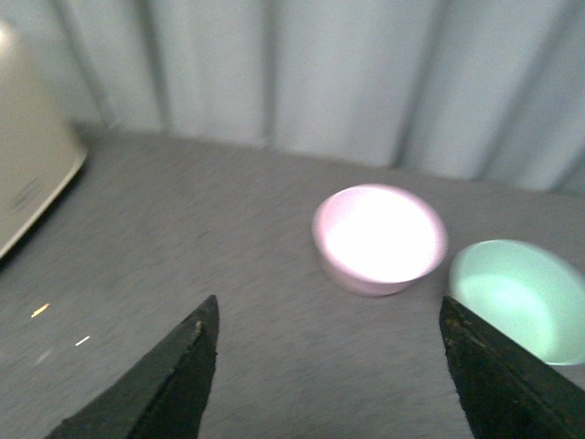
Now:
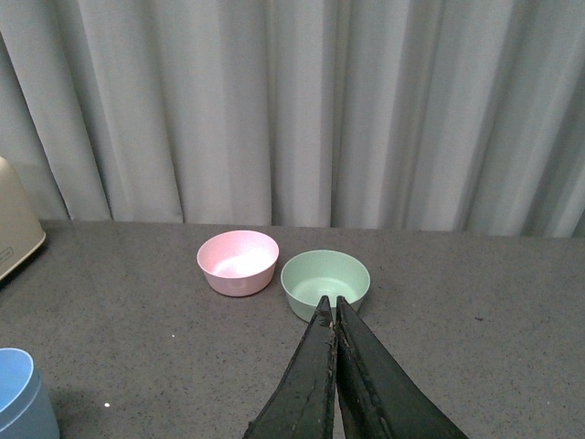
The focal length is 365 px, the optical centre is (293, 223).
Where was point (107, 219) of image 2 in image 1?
[163, 129]
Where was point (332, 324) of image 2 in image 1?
on the gripper
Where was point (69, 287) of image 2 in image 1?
[124, 246]
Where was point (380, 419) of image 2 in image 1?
on the gripper
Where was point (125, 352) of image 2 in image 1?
[221, 381]
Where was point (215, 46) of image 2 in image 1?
out of view
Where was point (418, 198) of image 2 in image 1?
out of view
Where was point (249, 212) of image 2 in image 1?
[369, 146]
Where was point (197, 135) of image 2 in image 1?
[319, 17]
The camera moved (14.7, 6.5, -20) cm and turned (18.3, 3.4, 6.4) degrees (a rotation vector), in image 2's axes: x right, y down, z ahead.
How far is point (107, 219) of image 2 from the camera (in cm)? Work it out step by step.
Match in image 1: (163, 129)
Lens distortion: small
Without the rotation = (163, 129) rotated by (-18.3, -3.4, -6.4) degrees = (138, 263)
Disparity in y = 263 − 219 = 44 px
Pixels from centre = 263 − 223 = 40 px
Depth = (focal length × move down − pixels from centre × move ahead) / disparity = (365 × 6.5 − 40 × (-20)) / 44 = (2372.5 − (-800)) / 44 = 3172.5 / 44 = 72.1 cm
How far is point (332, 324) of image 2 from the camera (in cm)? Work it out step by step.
Match in image 1: it moves with the camera, so can't triangulate
Estimated depth ≈ 8.6 cm
